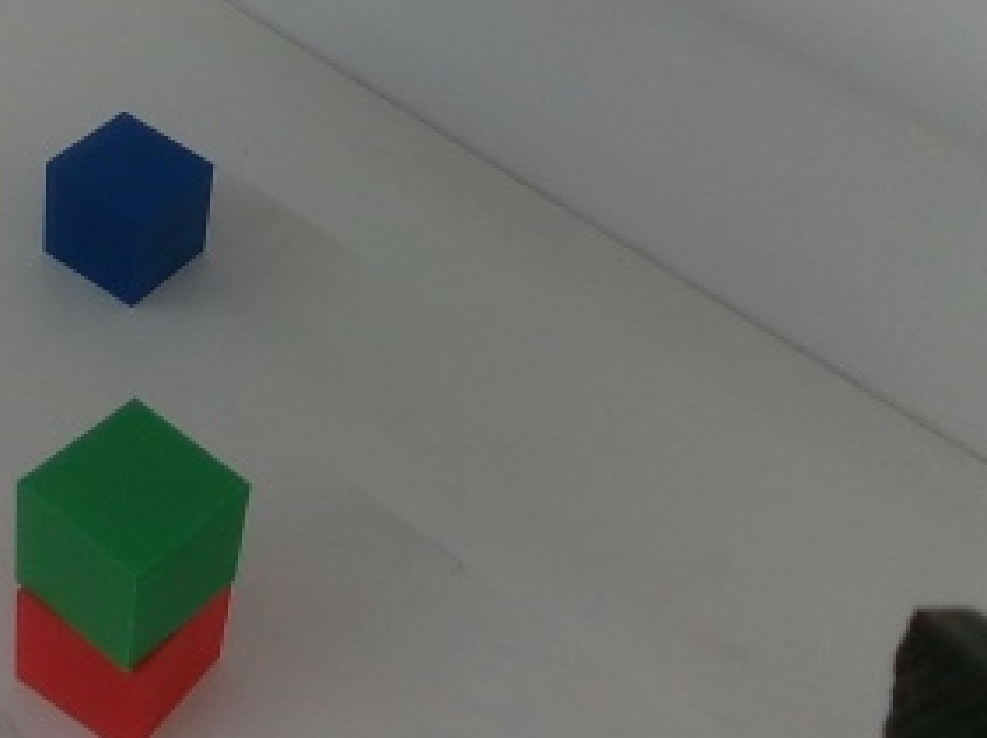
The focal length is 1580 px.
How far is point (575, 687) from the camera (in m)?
0.569
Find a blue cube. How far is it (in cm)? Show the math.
Pixel: (127, 180)
Endpoints: (55, 159), (199, 253)
Apparent span = √((199 − 55)² + (253 − 159)²) = 172 px
True span ≈ 7.4 cm
Distance from the camera = focal length × true span ÷ apparent span = 1580 × 7.4 ÷ 172 = 68.0 cm
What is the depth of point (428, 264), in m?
0.708
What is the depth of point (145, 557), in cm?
45.4
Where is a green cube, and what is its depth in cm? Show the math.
Pixel: (134, 501)
Endpoints: (57, 611), (198, 446)
Apparent span = √((198 − 57)² + (611 − 446)²) = 217 px
True span ≈ 6.6 cm
Distance from the camera = focal length × true span ÷ apparent span = 1580 × 6.6 ÷ 217 = 48.1 cm
